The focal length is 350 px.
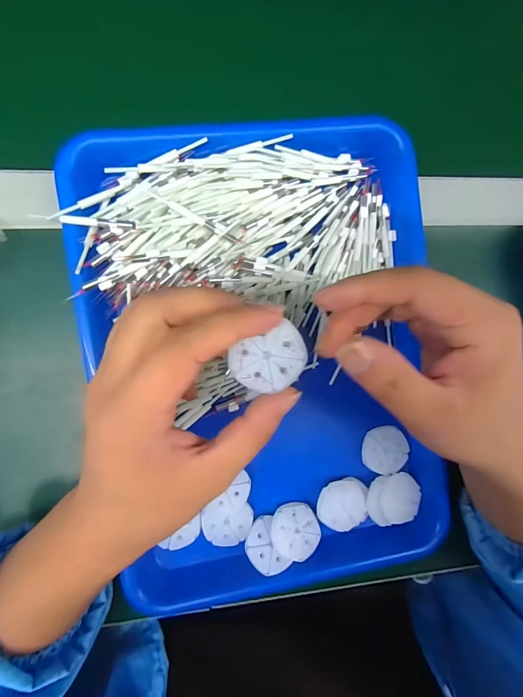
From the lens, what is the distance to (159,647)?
256 millimetres

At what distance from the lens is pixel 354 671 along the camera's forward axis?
0.859 ft

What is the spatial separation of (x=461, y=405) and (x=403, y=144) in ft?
0.631

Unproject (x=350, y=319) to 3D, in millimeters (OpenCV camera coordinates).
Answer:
(48, -15, 187)

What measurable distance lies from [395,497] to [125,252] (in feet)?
0.881

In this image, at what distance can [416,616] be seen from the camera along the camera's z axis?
29.4 centimetres

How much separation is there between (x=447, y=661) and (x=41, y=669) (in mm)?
266

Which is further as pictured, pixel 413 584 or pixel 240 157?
pixel 413 584

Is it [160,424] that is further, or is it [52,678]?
[52,678]

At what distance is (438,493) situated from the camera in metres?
0.276

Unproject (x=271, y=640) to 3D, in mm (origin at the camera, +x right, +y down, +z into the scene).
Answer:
(8, 233, 280)

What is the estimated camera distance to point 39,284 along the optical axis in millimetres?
267

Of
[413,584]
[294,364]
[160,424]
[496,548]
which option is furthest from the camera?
[413,584]

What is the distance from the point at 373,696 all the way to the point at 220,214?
354 millimetres

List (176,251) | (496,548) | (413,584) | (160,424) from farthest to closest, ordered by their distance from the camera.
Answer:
(413,584)
(496,548)
(176,251)
(160,424)

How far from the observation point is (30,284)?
262 millimetres

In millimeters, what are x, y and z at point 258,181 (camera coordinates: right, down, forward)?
(-2, -117, 245)

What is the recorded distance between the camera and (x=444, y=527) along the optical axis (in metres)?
0.273

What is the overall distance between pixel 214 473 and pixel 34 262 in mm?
212

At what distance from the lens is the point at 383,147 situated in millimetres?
261

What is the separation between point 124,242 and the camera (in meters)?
0.229

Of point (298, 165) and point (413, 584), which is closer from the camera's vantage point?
point (298, 165)
